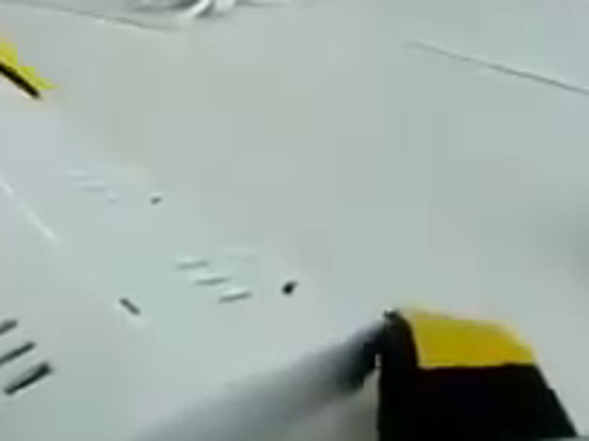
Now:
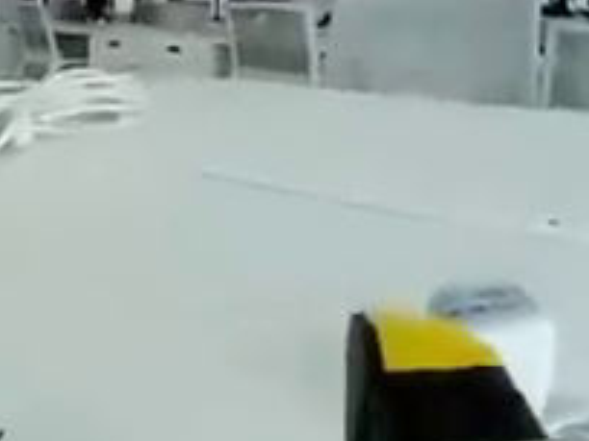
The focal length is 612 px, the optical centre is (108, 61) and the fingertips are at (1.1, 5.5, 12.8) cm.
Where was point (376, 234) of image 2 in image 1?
out of view
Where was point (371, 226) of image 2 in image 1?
[586, 109]
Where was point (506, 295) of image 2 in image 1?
out of view
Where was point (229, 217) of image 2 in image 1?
[448, 87]
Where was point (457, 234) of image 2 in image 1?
out of view
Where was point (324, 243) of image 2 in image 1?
[547, 123]
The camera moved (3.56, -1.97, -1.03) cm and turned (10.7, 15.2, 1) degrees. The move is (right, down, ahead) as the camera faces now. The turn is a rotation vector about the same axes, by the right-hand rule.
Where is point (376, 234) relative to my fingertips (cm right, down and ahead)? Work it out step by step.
Same point in image 1: out of view, so can't triangulate
Estimated depth ≈ 30.6 cm
Right of the camera ≈ 14.9 cm
Down from the camera ≈ 9.7 cm
Offset = (right, down, depth) - fingertips = (14.9, 9.7, 30.6) - (1.1, 5.5, 12.8) = (13.8, 4.2, 17.8) cm
Between the fingers? no
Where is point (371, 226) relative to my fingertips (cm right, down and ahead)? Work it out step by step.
Same point in image 1: (586, 109)
Lens distortion: too large to triangulate
Estimated depth ≈ 32.4 cm
Right of the camera ≈ 15.3 cm
Down from the camera ≈ 9.7 cm
Offset = (right, down, depth) - fingertips = (15.3, 9.7, 32.4) - (1.1, 5.5, 12.8) = (14.2, 4.2, 19.6) cm
Between the fingers? no
